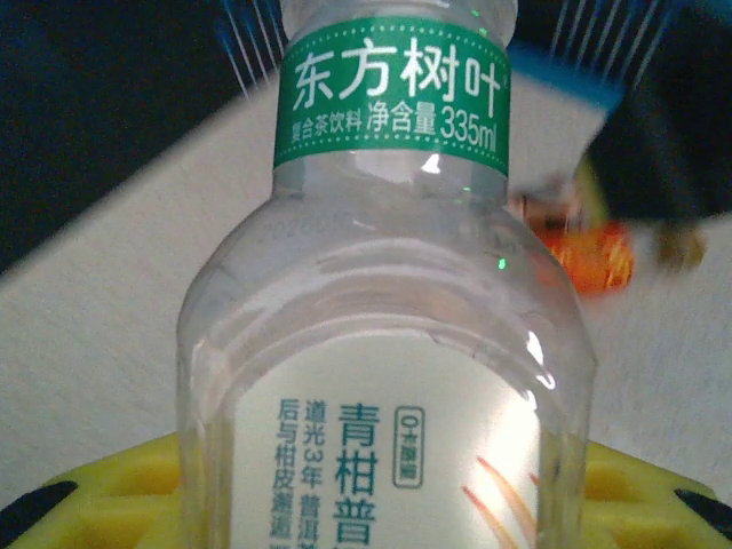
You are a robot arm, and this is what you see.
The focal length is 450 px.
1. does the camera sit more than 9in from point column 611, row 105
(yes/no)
Yes.
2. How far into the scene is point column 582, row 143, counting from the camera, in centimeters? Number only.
48.8
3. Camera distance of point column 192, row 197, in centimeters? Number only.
49.8
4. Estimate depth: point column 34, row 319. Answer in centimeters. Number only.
43.6
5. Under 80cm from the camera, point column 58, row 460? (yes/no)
Yes.
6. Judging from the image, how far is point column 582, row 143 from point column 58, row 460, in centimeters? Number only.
59.2
